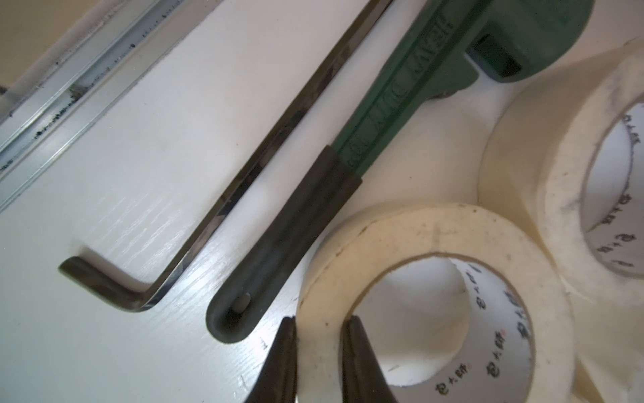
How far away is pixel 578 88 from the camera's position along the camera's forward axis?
0.299ft

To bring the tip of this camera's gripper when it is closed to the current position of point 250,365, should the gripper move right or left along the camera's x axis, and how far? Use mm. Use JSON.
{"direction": "left", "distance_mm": 42}

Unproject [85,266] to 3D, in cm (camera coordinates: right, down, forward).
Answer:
(-11.6, 3.1, 11.1)

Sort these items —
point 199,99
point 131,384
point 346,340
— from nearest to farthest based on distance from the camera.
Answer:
point 346,340 → point 199,99 → point 131,384

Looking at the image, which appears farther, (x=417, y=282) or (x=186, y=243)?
(x=417, y=282)

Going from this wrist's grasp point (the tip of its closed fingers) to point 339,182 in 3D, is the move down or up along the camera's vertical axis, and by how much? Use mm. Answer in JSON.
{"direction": "up", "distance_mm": 58}

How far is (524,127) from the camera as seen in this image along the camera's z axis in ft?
0.35

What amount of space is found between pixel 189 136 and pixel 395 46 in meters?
0.11

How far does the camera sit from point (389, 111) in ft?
0.34

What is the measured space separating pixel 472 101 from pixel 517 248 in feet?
0.24

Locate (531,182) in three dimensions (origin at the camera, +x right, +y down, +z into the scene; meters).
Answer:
(0.090, -0.007, 0.096)

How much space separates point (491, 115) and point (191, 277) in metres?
0.18

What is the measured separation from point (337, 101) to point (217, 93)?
57mm

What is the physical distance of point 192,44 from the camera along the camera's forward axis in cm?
10.1

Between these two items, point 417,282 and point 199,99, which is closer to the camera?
point 199,99

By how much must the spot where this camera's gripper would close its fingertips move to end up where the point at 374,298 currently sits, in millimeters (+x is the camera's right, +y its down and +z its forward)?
(32, 4, 37)

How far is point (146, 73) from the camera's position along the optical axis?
0.334ft

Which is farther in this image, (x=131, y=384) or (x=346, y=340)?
(x=131, y=384)

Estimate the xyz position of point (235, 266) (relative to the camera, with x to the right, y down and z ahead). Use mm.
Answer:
(-46, 34, 122)

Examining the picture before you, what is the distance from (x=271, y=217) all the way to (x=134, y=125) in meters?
0.07

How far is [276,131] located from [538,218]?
0.396 feet

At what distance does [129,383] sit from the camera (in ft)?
0.42

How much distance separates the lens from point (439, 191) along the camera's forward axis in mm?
124

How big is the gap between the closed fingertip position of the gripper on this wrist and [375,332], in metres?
0.06

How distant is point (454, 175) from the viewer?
0.404ft

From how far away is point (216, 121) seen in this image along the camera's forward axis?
108 mm

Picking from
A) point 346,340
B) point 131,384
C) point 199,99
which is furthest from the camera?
point 131,384
